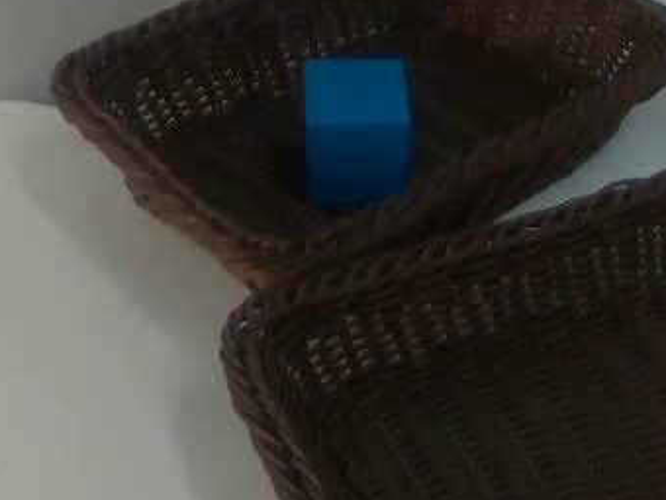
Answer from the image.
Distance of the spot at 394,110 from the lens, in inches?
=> 22.6 inches
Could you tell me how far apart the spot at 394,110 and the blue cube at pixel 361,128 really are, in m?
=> 0.019 metres
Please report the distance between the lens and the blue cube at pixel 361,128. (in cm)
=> 56.7 centimetres
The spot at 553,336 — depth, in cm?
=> 54.2 centimetres
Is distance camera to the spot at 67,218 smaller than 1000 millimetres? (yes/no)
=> yes
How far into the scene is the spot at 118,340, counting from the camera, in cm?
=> 56.3 centimetres
